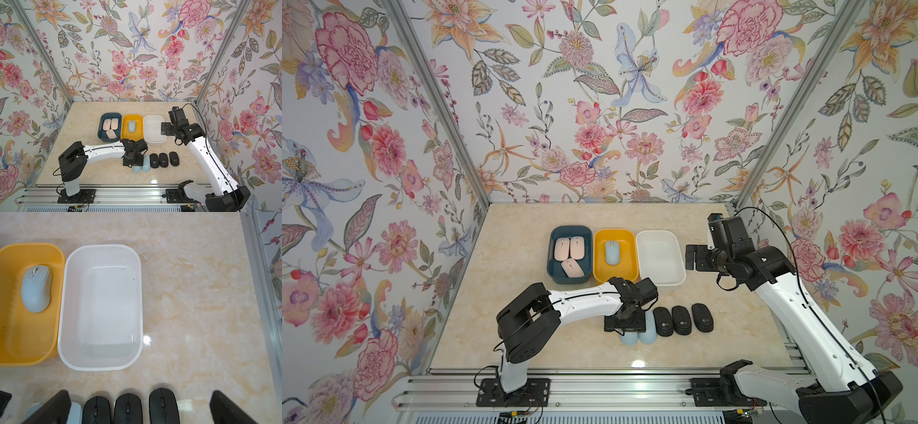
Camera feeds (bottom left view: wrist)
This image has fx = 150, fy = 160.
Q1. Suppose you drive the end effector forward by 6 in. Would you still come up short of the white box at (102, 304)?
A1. Yes.

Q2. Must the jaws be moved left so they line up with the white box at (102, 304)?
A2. Yes.

